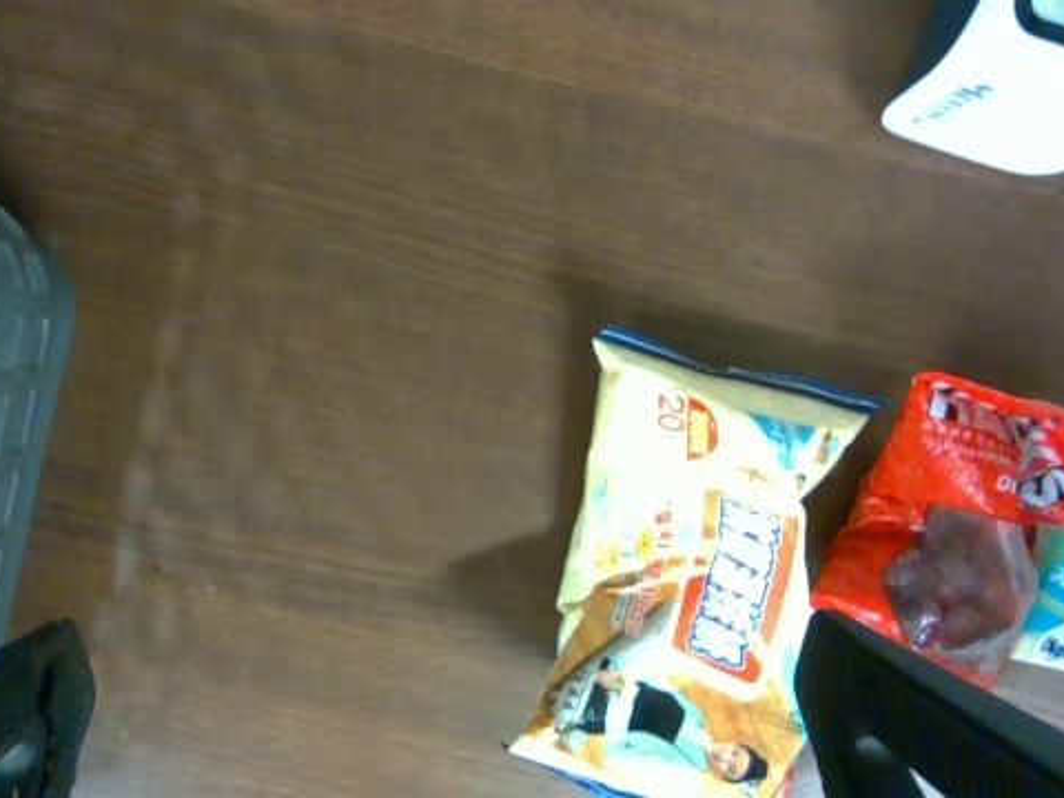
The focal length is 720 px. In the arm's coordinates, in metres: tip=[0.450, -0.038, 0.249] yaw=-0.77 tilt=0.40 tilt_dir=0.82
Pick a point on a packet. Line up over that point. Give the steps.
Packet: at (666, 719)
Where the gripper would land: (453, 439)
Offset right in the image ≈ 0.094 m
Offset up in the image ≈ -0.116 m
Image right, in the arm's axes = (cos(yaw), sin(yaw)) = (cos(-0.77), sin(-0.77)) = (0.718, -0.696)
Image up, in the arm's axes = (-sin(yaw), cos(yaw)) = (0.696, 0.718)
Move = offset right × image right + offset up × image up = 0.094 × (0.718, -0.696) + (-0.116) × (0.696, 0.718) = (-0.013, -0.149) m
New position = tip + move = (0.450, -0.038) + (-0.013, -0.149) = (0.437, -0.187) m
Length of the move = √((-0.013)² + (-0.149)²) = 0.150 m
Lined up before the move (within 0.02 m)? 0.150 ≥ 0.02, so no
